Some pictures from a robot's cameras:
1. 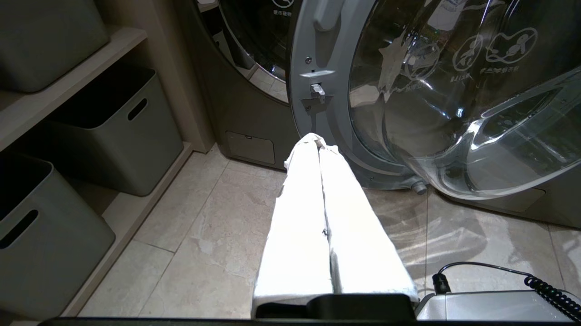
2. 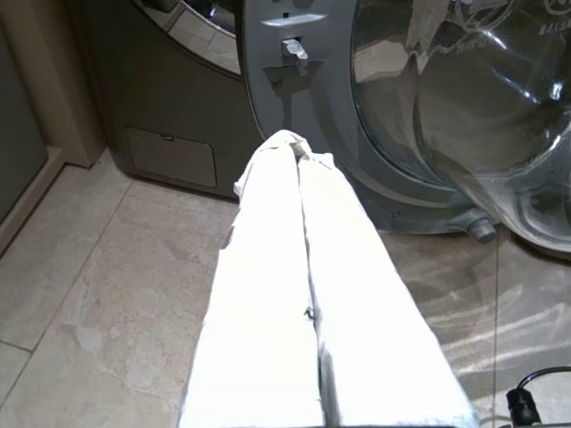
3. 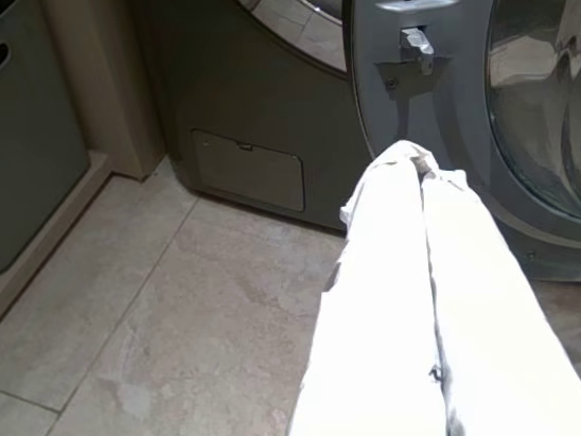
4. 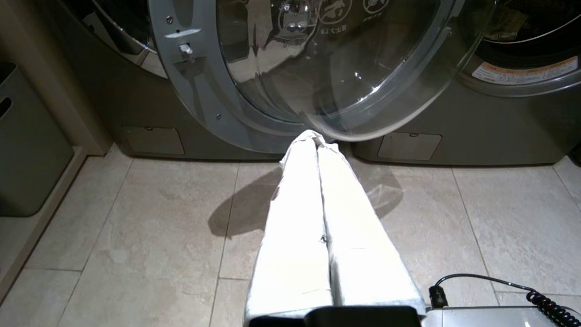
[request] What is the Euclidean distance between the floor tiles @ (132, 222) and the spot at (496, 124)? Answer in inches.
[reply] 41.6 inches
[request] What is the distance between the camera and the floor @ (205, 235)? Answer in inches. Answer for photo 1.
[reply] It's 35.9 inches away.
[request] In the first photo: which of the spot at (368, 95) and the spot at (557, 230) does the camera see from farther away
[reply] I think the spot at (557, 230).
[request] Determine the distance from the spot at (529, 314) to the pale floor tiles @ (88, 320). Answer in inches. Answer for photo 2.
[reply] About 28.4 inches, straight-line.
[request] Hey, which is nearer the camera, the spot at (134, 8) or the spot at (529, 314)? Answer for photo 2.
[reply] The spot at (134, 8) is closer.
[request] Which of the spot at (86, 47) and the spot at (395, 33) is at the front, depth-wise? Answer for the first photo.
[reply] The spot at (395, 33) is closer.
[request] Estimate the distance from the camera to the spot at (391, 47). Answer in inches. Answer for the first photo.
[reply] Depth: 14.1 inches.
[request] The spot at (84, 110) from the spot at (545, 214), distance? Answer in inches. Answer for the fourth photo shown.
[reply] I get 54.6 inches.
